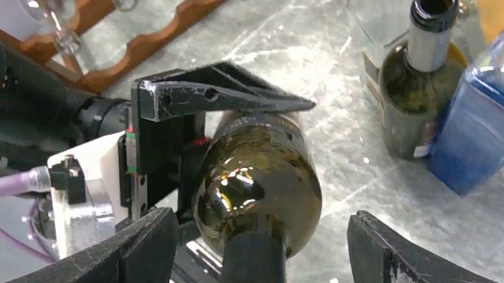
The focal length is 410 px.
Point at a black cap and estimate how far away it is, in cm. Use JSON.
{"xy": [433, 9], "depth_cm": 25.9}
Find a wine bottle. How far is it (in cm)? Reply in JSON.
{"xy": [425, 61], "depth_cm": 30.0}
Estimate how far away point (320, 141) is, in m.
0.555
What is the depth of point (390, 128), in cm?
42.4
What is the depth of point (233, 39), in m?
0.626
